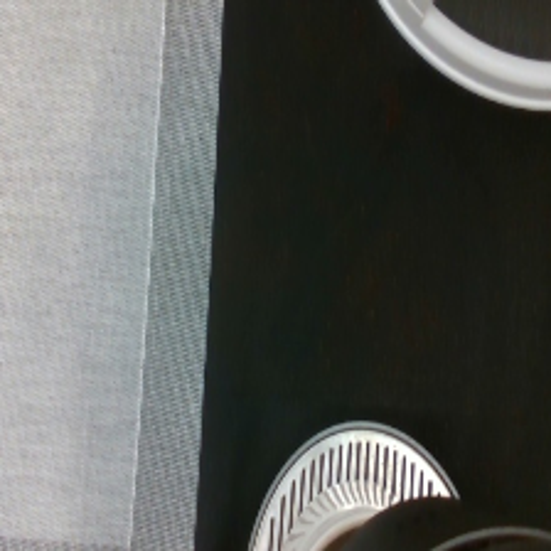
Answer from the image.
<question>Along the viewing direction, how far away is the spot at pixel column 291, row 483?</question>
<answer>about 0.382 m</answer>
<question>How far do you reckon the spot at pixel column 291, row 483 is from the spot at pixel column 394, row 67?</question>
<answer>about 0.209 m</answer>
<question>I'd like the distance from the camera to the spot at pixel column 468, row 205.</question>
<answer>about 0.427 m</answer>
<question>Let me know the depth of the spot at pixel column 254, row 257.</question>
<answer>about 0.422 m</answer>
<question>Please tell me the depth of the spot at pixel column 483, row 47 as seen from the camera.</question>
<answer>about 0.415 m</answer>
